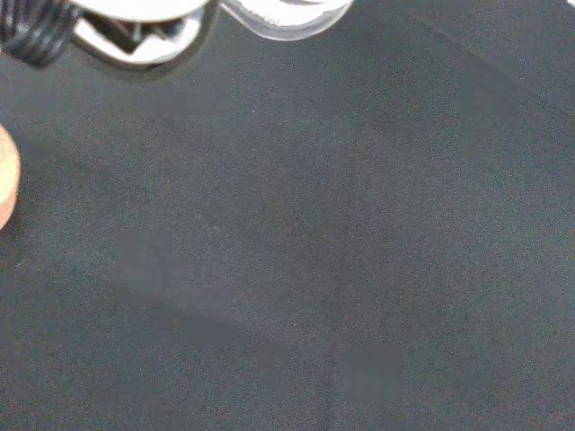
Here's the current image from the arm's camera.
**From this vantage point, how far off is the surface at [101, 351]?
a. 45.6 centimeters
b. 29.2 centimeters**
b. 29.2 centimeters

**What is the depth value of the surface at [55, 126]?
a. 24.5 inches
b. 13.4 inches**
b. 13.4 inches

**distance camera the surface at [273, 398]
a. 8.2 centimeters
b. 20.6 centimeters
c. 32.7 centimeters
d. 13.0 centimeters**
c. 32.7 centimeters

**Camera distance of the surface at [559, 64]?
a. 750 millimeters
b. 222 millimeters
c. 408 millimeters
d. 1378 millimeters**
a. 750 millimeters

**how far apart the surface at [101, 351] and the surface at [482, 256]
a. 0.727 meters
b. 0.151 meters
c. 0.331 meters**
c. 0.331 meters

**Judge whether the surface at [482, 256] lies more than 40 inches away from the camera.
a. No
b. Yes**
a. No

